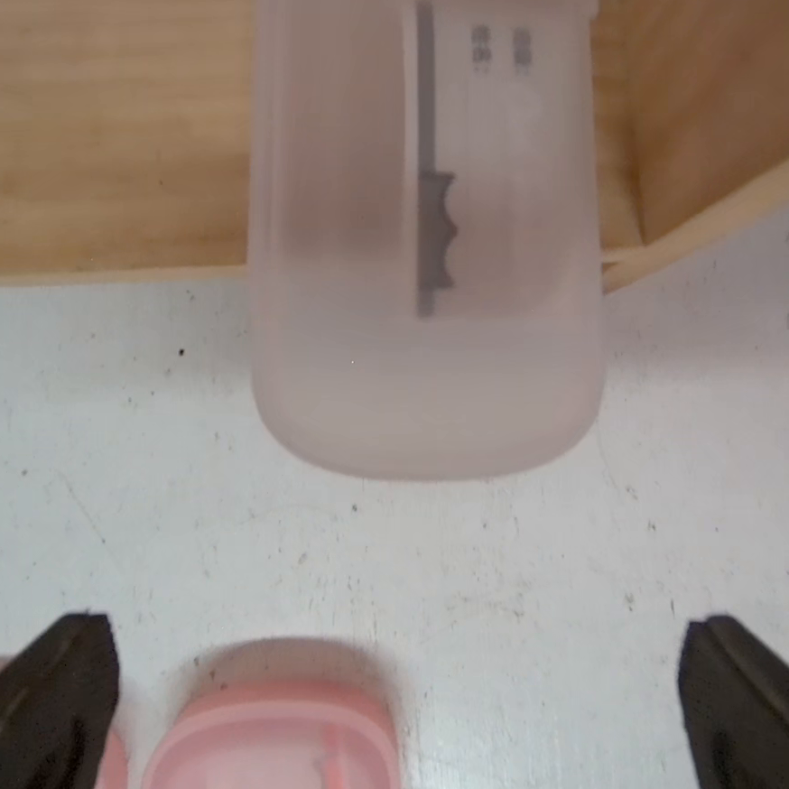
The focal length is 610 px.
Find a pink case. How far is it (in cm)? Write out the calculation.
Pixel: (271, 768)
Edge pixels: (148, 766), (397, 766)
Apparent span = 397 - 148 = 249 px
Real span ≈ 7.2 cm
Distance = focal length * real span / apparent span = 610 * 7.2 / 249 = 17.6 cm
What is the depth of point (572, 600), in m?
0.198
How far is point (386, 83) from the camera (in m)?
0.133
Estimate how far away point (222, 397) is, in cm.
20.5
